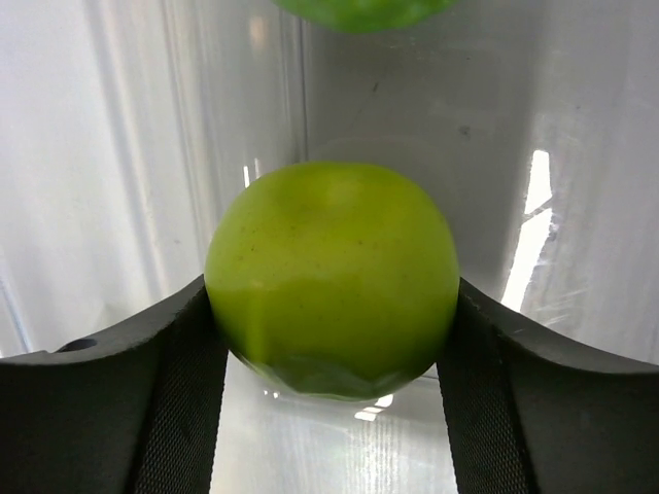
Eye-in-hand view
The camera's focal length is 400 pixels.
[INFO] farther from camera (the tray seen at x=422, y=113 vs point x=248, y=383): point x=248, y=383
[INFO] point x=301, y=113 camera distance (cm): 16.4
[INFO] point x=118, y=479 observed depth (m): 0.075
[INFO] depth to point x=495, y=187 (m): 0.149
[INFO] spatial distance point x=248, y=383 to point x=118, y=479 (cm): 15.3
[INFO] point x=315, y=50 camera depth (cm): 15.3
